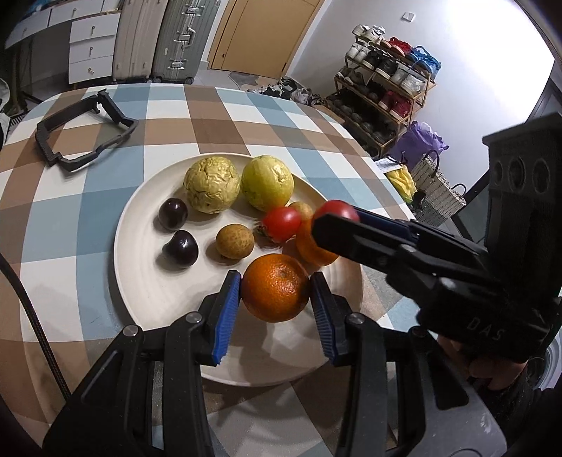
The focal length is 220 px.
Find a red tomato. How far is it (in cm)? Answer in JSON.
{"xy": [281, 223], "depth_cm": 20.5}
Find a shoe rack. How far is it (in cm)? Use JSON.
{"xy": [418, 100], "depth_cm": 127.3}
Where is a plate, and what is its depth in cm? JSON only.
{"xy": [266, 354], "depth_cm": 14.8}
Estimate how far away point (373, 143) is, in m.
1.558
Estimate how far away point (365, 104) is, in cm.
164.4
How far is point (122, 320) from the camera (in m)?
0.121
